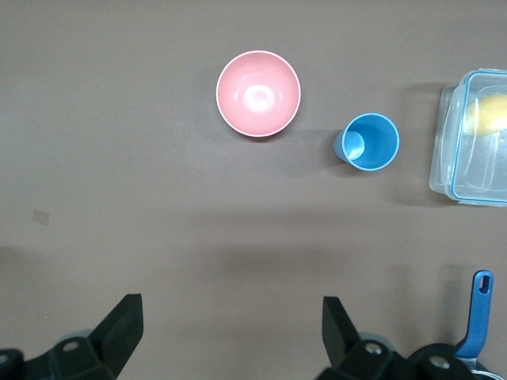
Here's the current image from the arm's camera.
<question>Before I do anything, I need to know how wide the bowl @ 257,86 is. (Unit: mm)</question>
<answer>~138 mm.</answer>
